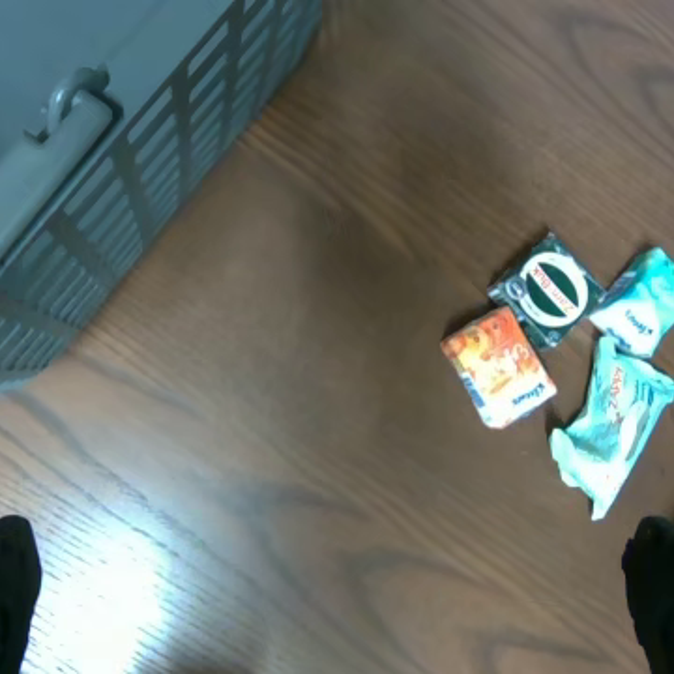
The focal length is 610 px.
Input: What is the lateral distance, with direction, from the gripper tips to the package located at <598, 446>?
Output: Right: 198mm.
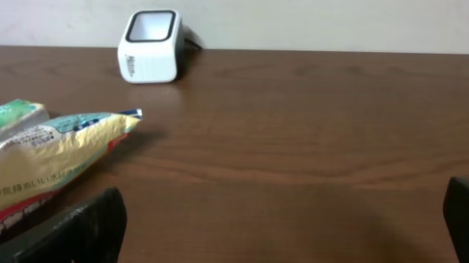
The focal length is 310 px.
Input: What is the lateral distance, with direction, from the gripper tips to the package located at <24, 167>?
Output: Left: 204mm.
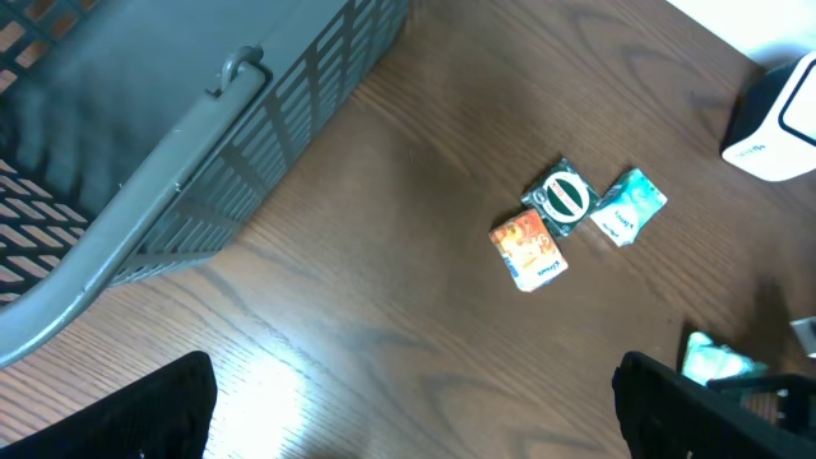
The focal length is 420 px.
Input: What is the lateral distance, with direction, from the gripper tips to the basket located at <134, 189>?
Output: Left: 114mm.
